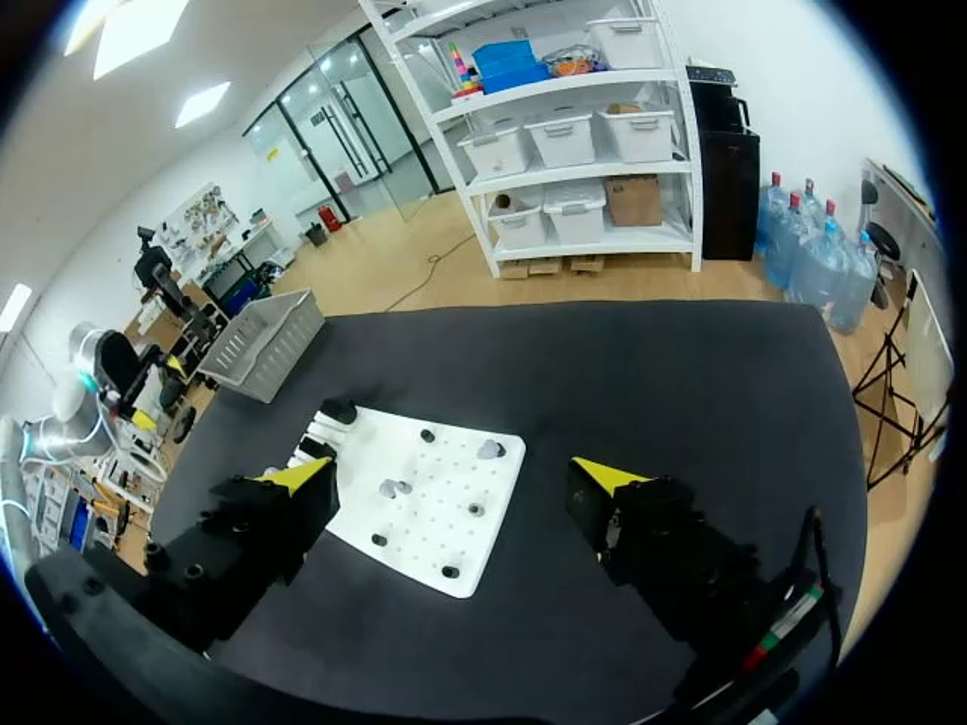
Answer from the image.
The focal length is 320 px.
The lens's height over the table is 0.27m.
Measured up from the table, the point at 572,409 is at 0.00m.
